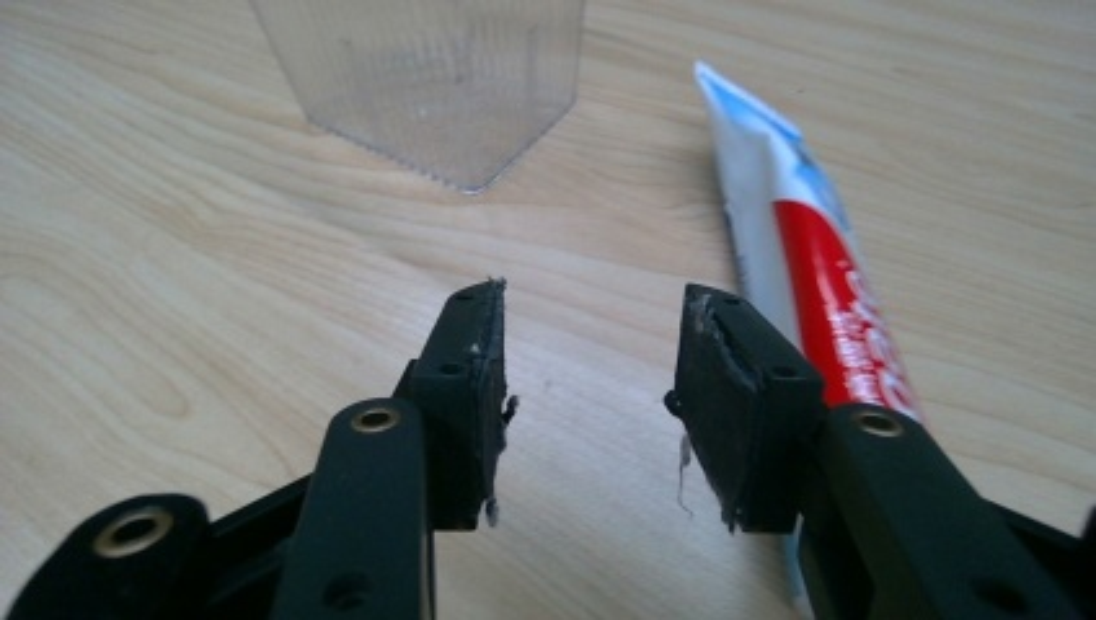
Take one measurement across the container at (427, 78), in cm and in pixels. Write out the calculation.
Physical size ≈ 11.8 cm
Opposite edges: (295, 96), (575, 96)
Size in pixels = 575 - 295 = 280 px
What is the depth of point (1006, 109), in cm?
24.7
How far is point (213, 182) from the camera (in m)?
0.229
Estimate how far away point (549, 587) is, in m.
0.139
